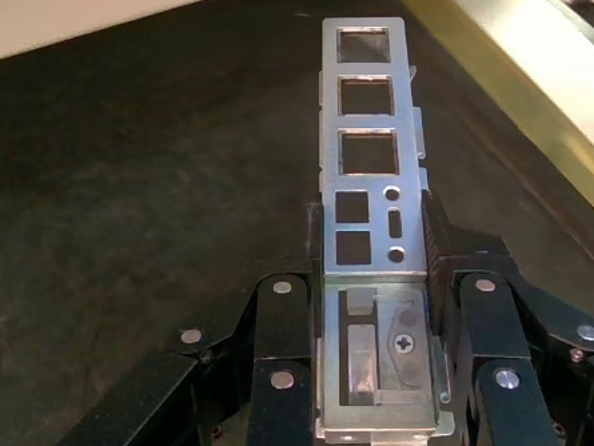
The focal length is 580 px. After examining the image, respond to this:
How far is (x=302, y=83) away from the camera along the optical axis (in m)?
0.350

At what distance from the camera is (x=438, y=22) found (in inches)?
15.27

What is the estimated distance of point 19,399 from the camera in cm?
24.2

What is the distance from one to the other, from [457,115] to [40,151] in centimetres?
23.3

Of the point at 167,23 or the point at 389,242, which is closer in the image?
the point at 389,242

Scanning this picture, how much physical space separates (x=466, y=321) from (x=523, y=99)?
0.943 ft

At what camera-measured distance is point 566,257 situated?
1.018ft

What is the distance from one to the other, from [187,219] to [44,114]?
93mm

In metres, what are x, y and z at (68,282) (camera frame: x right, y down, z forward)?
(-0.102, 0.027, 0.269)

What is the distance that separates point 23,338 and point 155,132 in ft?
0.398

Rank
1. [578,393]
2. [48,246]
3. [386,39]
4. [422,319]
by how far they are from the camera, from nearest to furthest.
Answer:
[578,393], [422,319], [386,39], [48,246]

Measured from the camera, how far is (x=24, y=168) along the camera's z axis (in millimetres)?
290

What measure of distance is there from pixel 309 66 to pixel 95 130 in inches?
5.17

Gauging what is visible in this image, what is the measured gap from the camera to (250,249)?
0.295m

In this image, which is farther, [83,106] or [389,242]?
[83,106]

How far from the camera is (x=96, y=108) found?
0.314 meters

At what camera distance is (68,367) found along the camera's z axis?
0.252m

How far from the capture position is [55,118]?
0.306 meters

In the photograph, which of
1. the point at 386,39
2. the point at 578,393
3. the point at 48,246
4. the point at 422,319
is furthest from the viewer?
the point at 48,246

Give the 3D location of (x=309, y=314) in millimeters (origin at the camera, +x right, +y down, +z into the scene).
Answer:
(3, 18, 114)

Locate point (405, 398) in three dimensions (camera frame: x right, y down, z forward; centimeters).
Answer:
(2.5, 4.0, 13.3)

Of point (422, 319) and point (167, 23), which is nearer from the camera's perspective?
point (422, 319)
